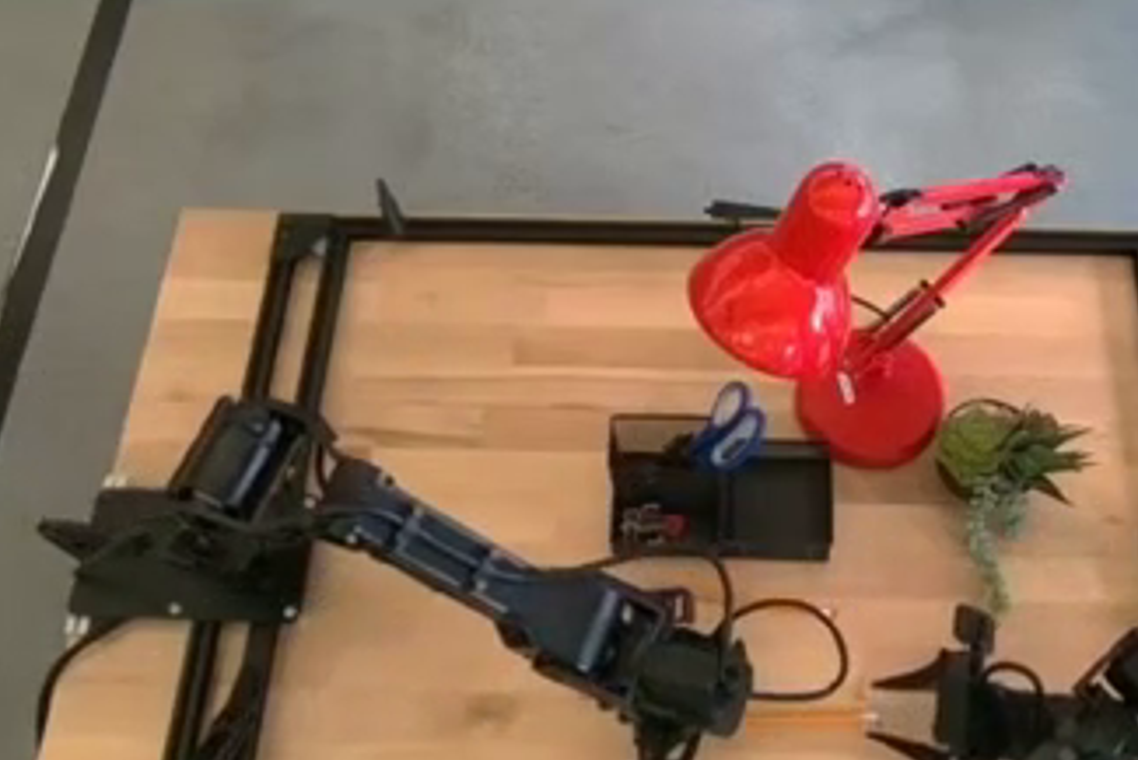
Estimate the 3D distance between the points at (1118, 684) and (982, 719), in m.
0.10
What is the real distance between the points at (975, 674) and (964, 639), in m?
0.04
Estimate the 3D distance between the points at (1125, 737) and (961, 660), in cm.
14.6
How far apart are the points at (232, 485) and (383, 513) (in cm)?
9.2
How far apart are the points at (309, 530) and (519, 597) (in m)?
0.15
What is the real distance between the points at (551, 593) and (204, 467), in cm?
23.5
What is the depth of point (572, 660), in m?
0.77
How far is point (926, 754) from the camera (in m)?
0.89
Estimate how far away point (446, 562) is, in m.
0.72
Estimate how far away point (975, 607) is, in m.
0.90
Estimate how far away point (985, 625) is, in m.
0.90
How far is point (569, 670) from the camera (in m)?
0.78
